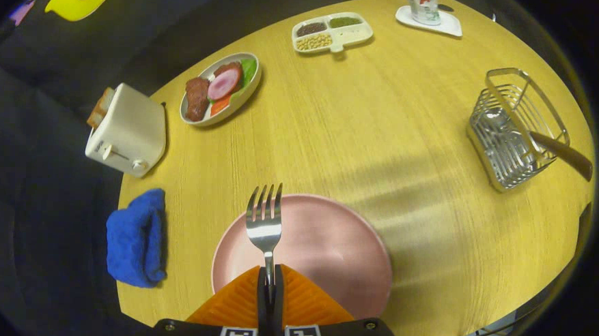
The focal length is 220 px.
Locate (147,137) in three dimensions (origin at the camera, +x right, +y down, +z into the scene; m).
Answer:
(-0.287, -0.071, 0.343)

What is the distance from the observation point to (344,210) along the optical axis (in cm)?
20.8

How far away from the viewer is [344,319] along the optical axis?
7.2 centimetres

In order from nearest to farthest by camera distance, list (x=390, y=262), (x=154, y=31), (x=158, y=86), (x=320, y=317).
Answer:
(x=320, y=317) < (x=390, y=262) < (x=154, y=31) < (x=158, y=86)

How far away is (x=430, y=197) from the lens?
0.639ft

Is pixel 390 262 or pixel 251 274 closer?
pixel 251 274

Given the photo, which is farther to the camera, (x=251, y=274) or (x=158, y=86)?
(x=158, y=86)

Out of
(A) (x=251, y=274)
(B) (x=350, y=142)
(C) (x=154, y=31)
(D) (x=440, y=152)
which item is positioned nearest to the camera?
(A) (x=251, y=274)

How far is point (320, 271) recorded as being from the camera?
20.0 cm

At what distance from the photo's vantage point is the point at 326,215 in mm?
221

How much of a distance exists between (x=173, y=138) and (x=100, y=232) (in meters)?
0.437

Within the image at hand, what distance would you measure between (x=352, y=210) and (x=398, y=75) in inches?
9.34

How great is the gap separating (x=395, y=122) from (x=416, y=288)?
0.706 ft

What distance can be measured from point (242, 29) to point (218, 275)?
59.9cm

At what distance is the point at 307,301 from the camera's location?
0.089 meters

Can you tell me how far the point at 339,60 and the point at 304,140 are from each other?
18.7 cm

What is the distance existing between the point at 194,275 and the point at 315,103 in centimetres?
33.3

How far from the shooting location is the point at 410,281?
0.162 m

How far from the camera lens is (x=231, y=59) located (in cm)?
39.8

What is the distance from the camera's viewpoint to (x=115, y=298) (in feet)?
0.996

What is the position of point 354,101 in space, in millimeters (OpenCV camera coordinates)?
(78, -106, 286)

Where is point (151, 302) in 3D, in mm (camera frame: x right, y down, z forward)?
(-248, 271, 244)
